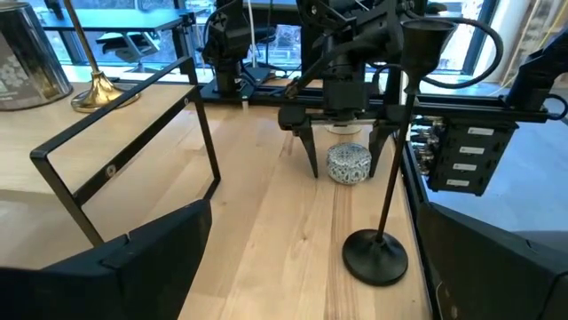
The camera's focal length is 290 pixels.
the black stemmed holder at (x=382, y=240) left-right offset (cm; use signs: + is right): 9.0
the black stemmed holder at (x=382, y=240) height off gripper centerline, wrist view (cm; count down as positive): 12.3
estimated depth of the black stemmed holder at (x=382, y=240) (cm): 30.0
